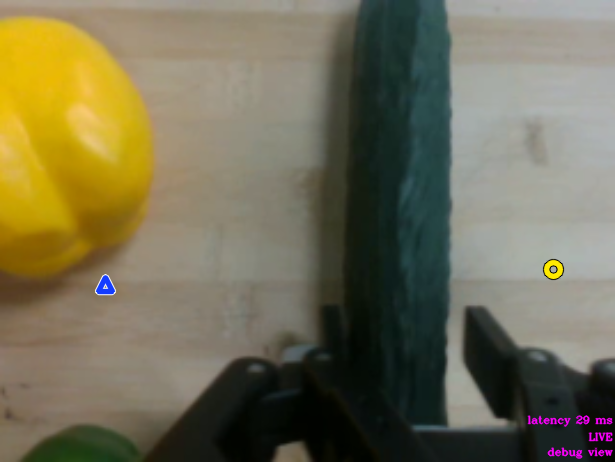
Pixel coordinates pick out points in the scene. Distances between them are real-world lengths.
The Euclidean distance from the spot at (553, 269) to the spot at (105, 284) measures 0.175 m.
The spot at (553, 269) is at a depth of 0.234 m.
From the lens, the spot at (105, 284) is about 0.221 m away.
